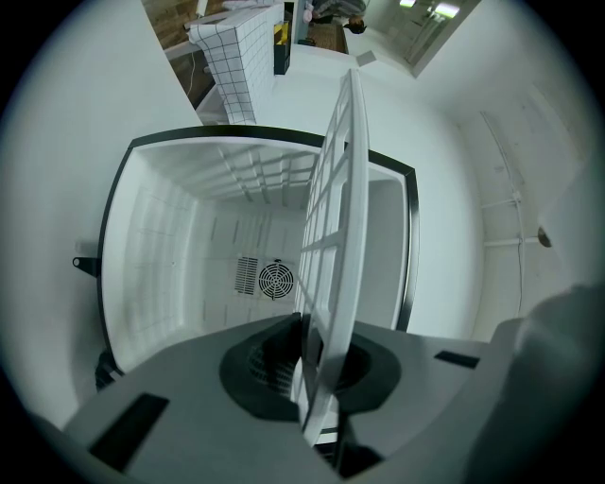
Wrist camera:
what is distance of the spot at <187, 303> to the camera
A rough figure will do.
The camera sees the spot at <187, 303> at a depth of 30 cm.
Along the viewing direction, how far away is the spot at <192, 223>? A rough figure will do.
Looking through the camera, the spot at <192, 223> is about 31 cm away.
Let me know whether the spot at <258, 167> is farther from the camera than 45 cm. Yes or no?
no
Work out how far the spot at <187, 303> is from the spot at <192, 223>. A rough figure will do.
From the spot at <187, 303> to the spot at <192, 223> it is 21 cm.
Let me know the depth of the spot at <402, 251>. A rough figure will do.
The depth of the spot at <402, 251> is 15 cm.
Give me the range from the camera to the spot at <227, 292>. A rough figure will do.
Measured from the camera, the spot at <227, 292> is 32 cm away.
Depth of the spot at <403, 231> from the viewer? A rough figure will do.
The distance between the lens and the spot at <403, 231> is 15 cm.
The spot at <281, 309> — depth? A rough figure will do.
In camera coordinates, the spot at <281, 309> has a depth of 33 cm.
